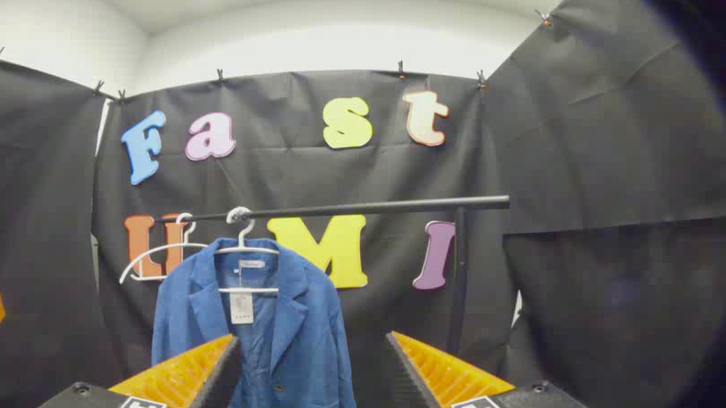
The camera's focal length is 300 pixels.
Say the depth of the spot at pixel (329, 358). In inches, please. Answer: Approx. 19.6 inches.
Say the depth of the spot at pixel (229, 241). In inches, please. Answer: Approx. 21.9 inches.
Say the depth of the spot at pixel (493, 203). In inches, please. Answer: Approx. 14.3 inches.
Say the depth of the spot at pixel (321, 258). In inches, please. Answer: Approx. 39.6 inches.
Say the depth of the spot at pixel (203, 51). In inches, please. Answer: Approx. 55.2 inches.
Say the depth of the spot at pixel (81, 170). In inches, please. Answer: Approx. 29.9 inches.
